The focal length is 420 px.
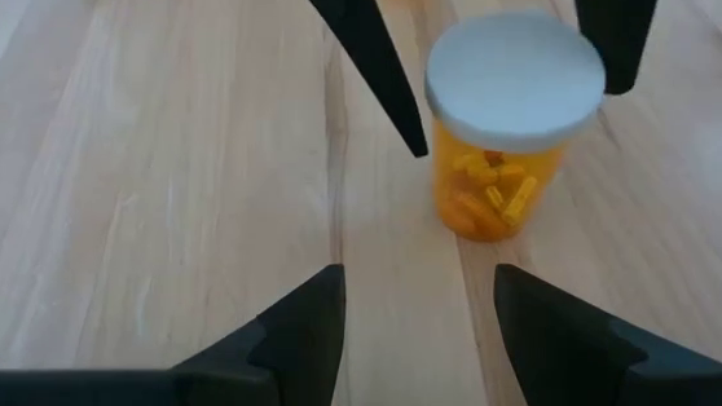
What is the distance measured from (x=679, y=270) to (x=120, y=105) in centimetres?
25.8

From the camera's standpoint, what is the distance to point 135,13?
0.262m

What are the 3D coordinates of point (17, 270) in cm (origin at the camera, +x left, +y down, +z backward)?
(14.0, 2.8, -17.6)

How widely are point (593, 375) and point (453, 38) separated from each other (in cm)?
8.7

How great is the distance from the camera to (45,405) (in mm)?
37

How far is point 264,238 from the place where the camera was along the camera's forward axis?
16.8cm

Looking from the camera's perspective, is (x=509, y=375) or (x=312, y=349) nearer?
(x=312, y=349)

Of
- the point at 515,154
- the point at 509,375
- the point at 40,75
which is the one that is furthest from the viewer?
the point at 40,75

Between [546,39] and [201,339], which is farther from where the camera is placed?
[201,339]

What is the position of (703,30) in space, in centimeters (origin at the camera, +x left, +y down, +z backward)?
(-16.4, -8.3, -19.2)

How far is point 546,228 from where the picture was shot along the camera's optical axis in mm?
152

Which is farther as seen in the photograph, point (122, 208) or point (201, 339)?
point (122, 208)

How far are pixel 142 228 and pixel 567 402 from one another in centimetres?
16.9

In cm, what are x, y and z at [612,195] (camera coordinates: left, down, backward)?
(-9.7, -0.3, -15.5)

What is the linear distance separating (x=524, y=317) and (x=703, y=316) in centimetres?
9.0

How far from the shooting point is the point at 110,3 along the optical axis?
0.272m

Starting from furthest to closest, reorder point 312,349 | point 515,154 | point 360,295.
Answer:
1. point 360,295
2. point 515,154
3. point 312,349

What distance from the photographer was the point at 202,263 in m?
0.166

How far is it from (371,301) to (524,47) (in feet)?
0.309

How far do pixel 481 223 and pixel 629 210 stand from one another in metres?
0.061

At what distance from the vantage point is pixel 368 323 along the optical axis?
0.144 m

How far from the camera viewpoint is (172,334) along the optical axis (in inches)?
6.02

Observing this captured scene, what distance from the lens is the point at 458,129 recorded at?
3.98 inches
